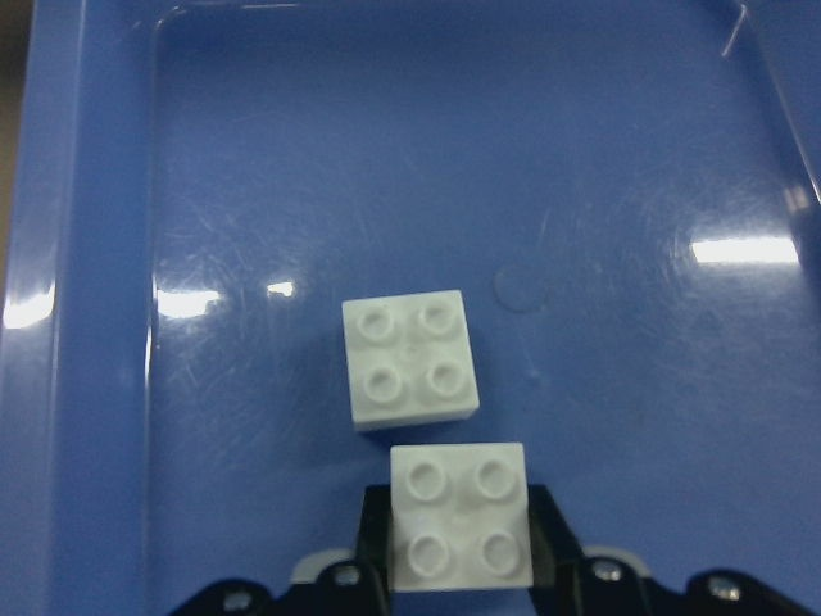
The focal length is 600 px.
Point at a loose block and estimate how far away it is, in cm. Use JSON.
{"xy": [411, 358], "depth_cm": 15.5}
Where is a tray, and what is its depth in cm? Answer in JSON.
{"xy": [90, 257], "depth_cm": 15.7}
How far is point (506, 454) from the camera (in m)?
0.14
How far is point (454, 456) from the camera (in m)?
0.14
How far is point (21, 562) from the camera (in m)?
0.12
